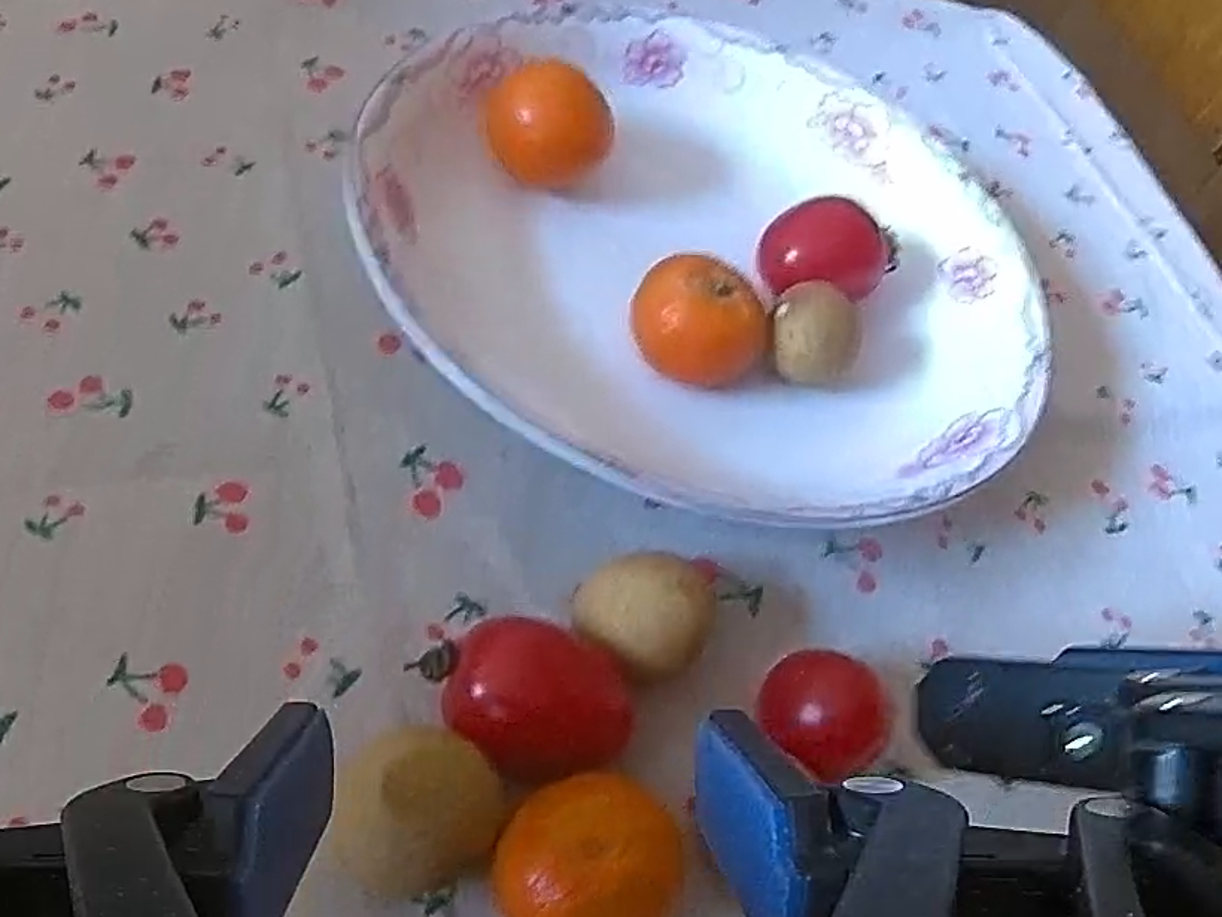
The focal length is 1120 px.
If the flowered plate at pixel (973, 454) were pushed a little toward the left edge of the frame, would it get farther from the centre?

No.

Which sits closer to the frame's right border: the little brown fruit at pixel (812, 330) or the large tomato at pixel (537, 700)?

The little brown fruit.

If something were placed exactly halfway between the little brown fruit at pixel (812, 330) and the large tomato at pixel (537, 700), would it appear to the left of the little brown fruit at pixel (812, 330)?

Yes.

